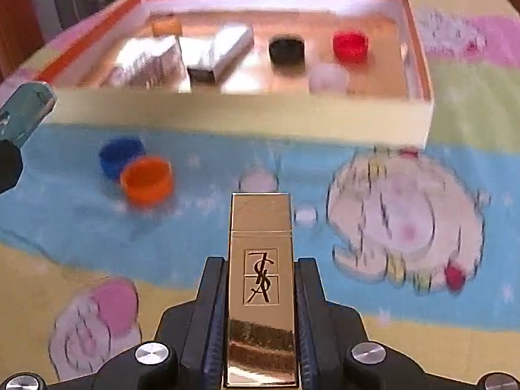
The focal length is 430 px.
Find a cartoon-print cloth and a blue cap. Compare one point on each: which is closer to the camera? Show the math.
Cartoon-print cloth: pixel (411, 225), depth ~ 20.9 cm
Blue cap: pixel (120, 157), depth ~ 25.6 cm
Comparison: 20.9 < 25.6
Answer: cartoon-print cloth
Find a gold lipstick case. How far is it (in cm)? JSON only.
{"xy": [260, 287], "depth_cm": 10.5}
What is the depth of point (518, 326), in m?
0.16
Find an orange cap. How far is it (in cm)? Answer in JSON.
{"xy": [147, 179], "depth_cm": 24.3}
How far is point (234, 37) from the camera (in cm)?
35.7
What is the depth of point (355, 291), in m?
0.18
